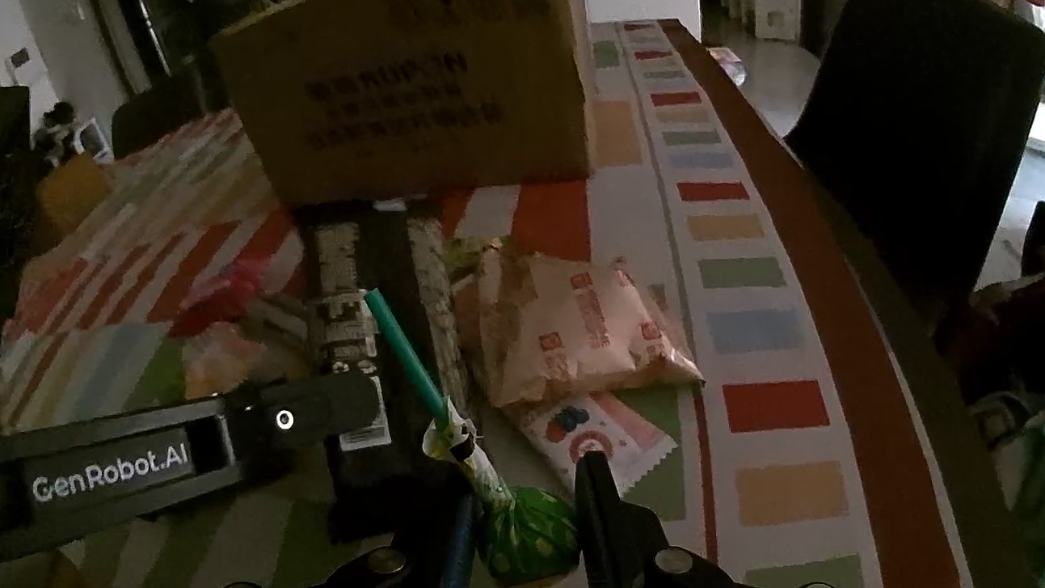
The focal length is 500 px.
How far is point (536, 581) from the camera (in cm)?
9.4
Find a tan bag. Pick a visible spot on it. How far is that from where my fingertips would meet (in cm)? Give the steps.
Where the fingertips would meet: pixel (532, 469), depth ≈ 12.9 cm
Tan bag: pixel (577, 326), depth ≈ 16.8 cm
Ahead = object depth − fingertip depth = 16.8 − 12.9 = 3.9 cm
Right of the fingertips ≈ 1.6 cm
Down from the fingertips ≈ -3.9 cm
Distance = √(ahead² + right² + down²) = √(3.9² + 1.6² + (-3.9)²) = 5.7 cm
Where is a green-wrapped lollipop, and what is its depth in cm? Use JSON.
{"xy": [528, 532], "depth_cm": 9.5}
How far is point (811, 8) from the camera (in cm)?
242.9
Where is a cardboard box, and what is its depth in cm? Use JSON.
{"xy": [423, 83], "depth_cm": 25.6}
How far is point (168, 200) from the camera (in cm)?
45.9
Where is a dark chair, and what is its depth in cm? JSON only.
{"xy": [924, 116], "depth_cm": 41.9}
